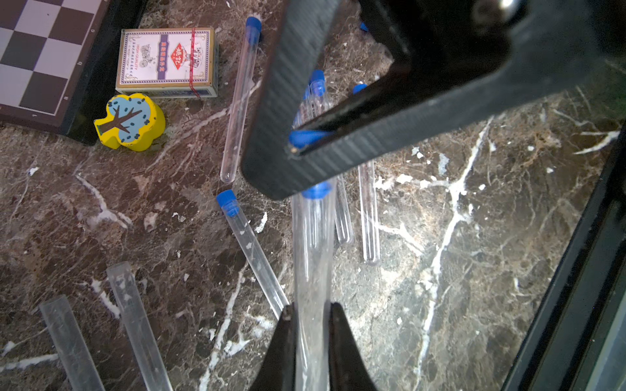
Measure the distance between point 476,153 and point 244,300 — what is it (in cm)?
26.0

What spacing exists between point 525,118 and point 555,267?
14.0cm

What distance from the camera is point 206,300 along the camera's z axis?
7.61 inches

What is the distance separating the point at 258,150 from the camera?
0.191 ft

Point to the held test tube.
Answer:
[311, 264]

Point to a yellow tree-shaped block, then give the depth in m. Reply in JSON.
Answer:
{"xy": [130, 121], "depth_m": 0.202}

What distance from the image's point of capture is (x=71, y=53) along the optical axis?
0.196 metres

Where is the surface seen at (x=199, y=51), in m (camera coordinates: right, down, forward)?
(-0.105, -0.124, 0.211)

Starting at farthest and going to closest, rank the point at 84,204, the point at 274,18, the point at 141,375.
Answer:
the point at 274,18 > the point at 84,204 > the point at 141,375

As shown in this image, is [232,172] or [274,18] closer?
[232,172]

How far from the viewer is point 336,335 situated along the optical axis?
0.074 m

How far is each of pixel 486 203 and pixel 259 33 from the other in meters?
0.278

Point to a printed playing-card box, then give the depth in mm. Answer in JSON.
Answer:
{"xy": [165, 61], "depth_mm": 208}

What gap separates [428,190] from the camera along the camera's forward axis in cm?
21.4

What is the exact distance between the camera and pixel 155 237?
20.1cm

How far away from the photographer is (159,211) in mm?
204

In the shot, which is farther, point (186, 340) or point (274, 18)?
point (274, 18)

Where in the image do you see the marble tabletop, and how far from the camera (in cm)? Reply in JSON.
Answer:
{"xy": [474, 270], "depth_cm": 20.3}

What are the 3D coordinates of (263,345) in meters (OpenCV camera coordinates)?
(-0.038, 0.125, 0.189)

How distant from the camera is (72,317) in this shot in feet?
0.613

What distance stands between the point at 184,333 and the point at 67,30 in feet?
0.903
